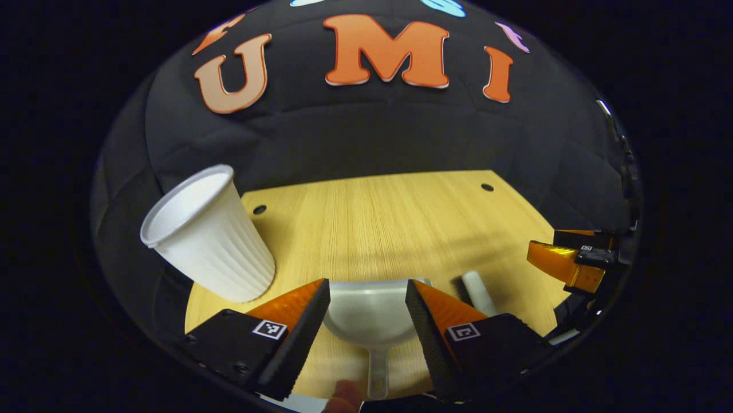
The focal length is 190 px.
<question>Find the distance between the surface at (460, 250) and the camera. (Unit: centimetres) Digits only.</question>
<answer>30.4</answer>
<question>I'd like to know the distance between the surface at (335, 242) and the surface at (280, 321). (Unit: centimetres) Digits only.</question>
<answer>26.9</answer>
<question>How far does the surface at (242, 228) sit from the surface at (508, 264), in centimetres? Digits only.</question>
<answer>45.3</answer>
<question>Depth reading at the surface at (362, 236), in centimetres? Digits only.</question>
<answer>35.2</answer>
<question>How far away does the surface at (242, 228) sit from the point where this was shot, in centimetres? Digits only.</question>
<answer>20.3</answer>
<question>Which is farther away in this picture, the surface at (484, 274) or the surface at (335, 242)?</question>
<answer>surface at (335, 242)</answer>
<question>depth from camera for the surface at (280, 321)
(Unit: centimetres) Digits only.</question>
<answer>7.4</answer>
